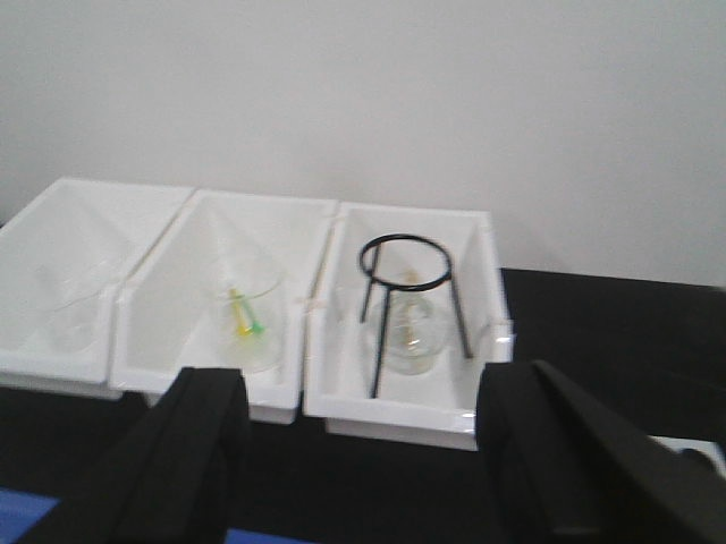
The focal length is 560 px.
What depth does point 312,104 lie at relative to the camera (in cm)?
60.2

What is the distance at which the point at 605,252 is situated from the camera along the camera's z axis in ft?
2.13

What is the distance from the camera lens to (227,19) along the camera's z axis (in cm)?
56.4

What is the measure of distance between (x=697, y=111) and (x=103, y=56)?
60.3 cm

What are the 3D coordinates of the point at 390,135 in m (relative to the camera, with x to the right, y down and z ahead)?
(0.028, -0.130, 0.608)

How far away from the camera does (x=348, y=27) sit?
1.806ft

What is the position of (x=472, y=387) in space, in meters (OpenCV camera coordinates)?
(0.092, 0.112, 0.483)

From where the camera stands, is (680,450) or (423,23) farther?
(423,23)

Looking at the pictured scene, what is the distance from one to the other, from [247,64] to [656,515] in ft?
1.93

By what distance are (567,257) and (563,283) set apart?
3.9cm

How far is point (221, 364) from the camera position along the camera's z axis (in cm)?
54.3

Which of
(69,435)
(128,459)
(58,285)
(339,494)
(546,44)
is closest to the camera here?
(128,459)

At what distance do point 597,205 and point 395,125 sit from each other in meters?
0.24

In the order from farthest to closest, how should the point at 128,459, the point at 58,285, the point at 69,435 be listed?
1. the point at 58,285
2. the point at 69,435
3. the point at 128,459

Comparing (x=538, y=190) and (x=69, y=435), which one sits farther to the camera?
(x=538, y=190)

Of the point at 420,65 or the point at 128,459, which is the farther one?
the point at 420,65

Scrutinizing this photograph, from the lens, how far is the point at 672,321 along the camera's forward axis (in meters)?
0.63

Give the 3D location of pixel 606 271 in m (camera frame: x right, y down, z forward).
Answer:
(0.281, 0.018, 0.663)

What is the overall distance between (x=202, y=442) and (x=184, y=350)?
484 millimetres

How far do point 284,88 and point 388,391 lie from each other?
32.9 centimetres

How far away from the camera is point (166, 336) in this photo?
0.52m

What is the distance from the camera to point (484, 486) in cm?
45.9

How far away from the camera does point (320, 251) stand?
0.53 metres
